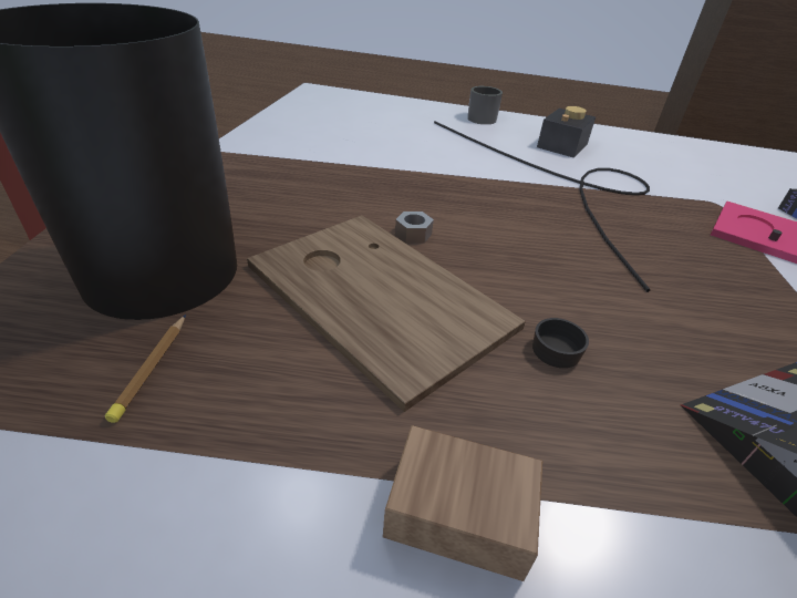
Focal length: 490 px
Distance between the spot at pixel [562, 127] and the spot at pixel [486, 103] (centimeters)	13.0
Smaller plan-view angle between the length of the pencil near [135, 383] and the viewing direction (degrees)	4
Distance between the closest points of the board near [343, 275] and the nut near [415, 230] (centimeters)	1.0
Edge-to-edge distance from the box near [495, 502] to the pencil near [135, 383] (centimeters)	17.2
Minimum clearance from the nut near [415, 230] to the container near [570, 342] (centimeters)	15.0
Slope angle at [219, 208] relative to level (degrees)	89
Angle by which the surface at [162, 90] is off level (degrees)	90
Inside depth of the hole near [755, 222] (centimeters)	0.3
